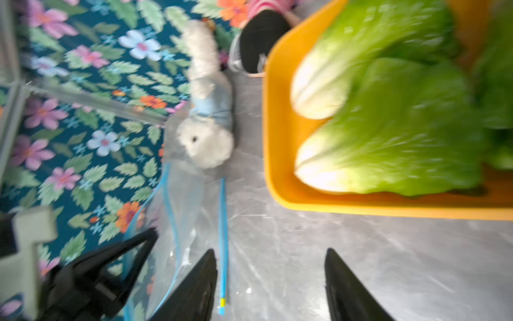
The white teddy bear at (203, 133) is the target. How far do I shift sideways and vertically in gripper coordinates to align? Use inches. Left 5.2 in, then down 1.6 in
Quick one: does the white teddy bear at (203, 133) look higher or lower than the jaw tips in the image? Higher
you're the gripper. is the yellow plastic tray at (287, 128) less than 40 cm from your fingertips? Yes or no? Yes
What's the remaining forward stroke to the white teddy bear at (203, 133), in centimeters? Around 30.0 cm
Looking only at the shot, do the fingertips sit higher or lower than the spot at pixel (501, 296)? Higher
